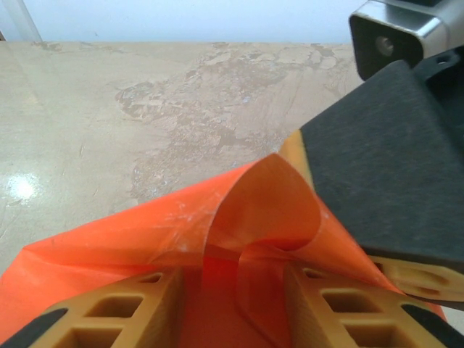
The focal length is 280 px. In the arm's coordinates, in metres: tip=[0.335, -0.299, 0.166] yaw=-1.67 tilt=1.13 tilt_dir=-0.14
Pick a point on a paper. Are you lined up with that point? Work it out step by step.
Paper: pixel (130, 239)
Going straight down, the gripper lands at: (231, 276)
Error right in the picture ~ -0.029 m
Error up in the picture ~ 0.002 m
Picture right, in the arm's axes = (cos(yaw), sin(yaw)) = (cos(-1.67), sin(-1.67)) = (-0.099, -0.995)
Picture up, in the arm's axes = (-sin(yaw), cos(yaw)) = (0.995, -0.099)
Move = error right * picture right + error up * picture up = -0.029 * (-0.099, -0.995) + 0.002 * (0.995, -0.099) = (0.005, 0.029) m
New position = tip + move = (0.335, -0.299) + (0.005, 0.029) = (0.340, -0.270) m
Distance to move = sqrt(0.005**2 + 0.029**2) = 0.029 m
Lined up (within 0.02 m)? 0.029 >= 0.02, so no
